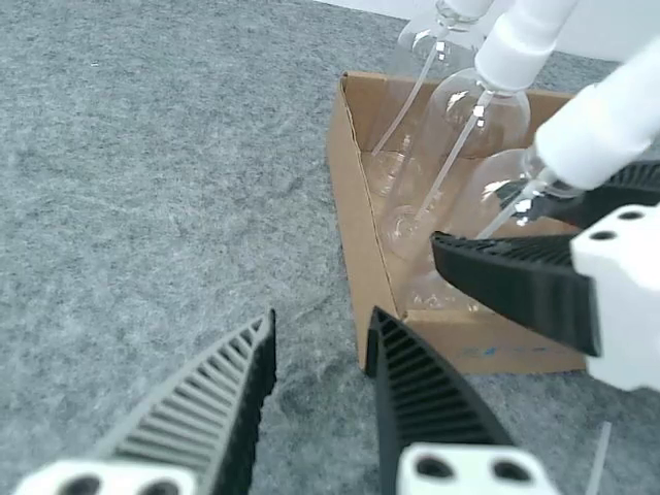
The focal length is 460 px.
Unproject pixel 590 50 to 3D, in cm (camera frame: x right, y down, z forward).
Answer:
(25.1, -19.2, 44.5)

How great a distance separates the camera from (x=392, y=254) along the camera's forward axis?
25.0cm

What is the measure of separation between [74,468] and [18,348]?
0.480 ft

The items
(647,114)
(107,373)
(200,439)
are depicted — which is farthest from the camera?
(107,373)

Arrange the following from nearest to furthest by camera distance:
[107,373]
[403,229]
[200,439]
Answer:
[200,439]
[107,373]
[403,229]

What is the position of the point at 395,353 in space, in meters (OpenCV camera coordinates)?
(0.017, 0.026, 0.116)

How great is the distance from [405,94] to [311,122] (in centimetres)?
8.0

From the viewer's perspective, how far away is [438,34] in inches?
7.98

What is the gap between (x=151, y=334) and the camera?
199 mm

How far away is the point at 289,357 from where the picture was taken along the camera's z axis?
0.204 m

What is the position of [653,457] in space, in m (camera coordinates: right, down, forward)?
(0.147, 0.093, 0.208)

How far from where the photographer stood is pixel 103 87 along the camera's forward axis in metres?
0.286

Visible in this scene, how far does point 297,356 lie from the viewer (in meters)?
0.205

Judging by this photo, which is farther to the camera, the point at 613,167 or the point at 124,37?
the point at 124,37

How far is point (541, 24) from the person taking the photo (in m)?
0.151

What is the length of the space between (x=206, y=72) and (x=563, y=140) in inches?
9.97

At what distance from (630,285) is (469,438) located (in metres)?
0.051

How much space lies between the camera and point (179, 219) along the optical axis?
23.7 centimetres

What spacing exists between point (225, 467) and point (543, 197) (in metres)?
0.118

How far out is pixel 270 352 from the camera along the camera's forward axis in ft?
0.392

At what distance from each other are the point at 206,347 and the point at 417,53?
0.526 ft

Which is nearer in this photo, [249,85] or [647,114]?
[647,114]

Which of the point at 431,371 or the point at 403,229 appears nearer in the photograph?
the point at 431,371
